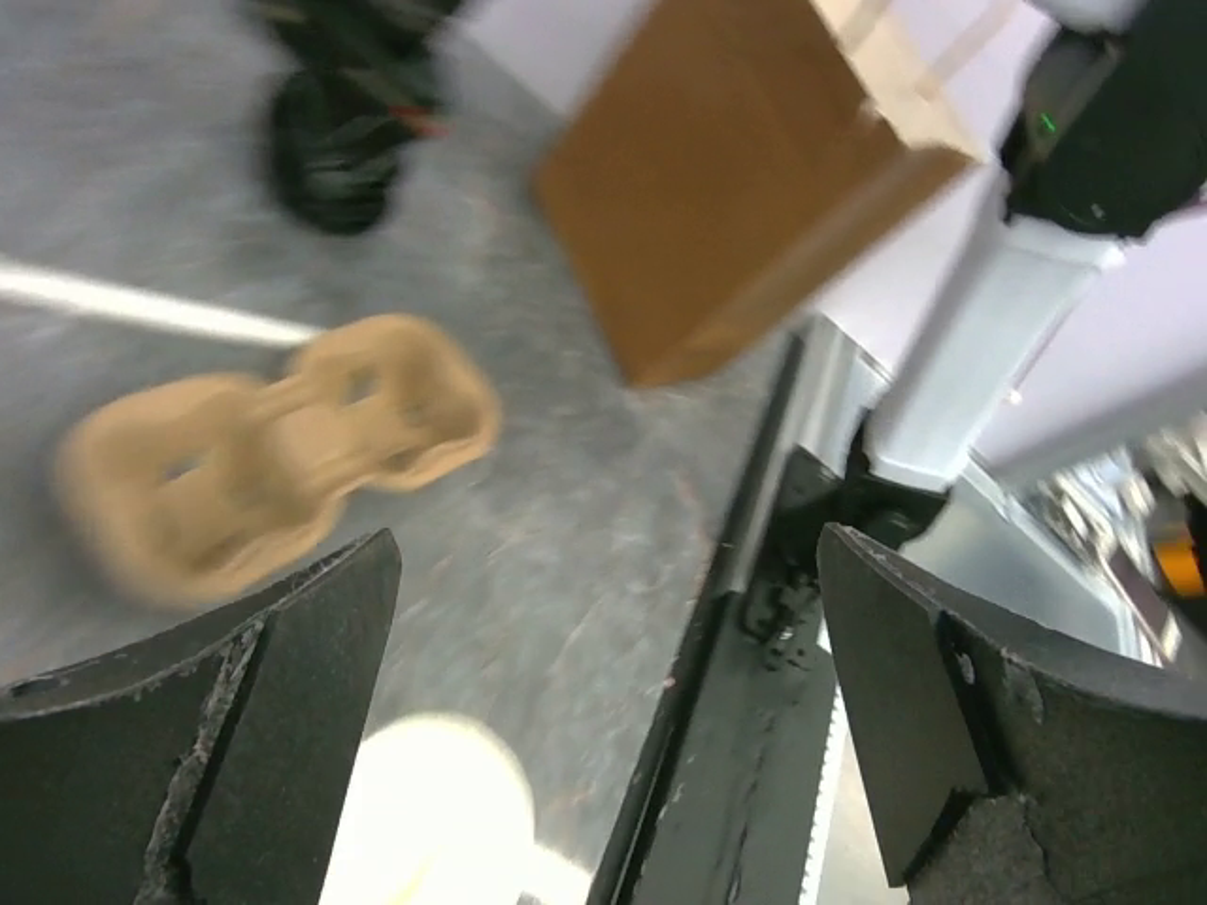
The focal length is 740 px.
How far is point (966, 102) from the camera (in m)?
0.599
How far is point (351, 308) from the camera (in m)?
0.482
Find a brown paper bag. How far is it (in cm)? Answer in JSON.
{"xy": [744, 151], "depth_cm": 46.6}
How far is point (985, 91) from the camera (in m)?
0.589
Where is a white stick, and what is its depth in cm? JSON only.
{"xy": [34, 287], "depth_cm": 37.6}
